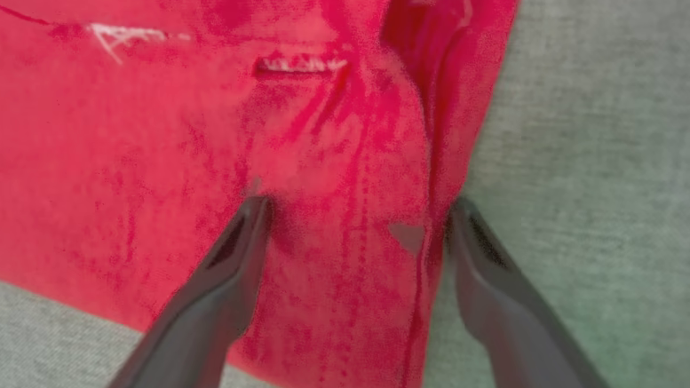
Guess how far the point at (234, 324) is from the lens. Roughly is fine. I'd estimate 8 centimetres.
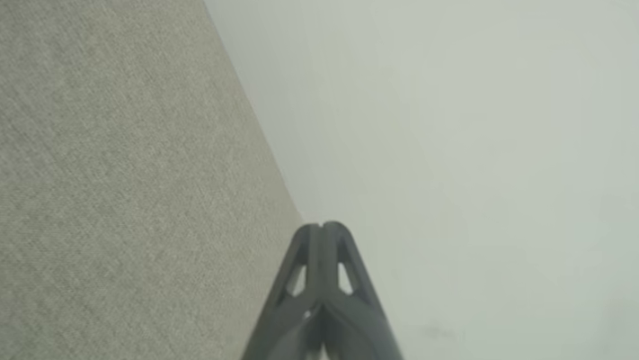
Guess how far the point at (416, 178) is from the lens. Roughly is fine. I'd estimate 71 centimetres.
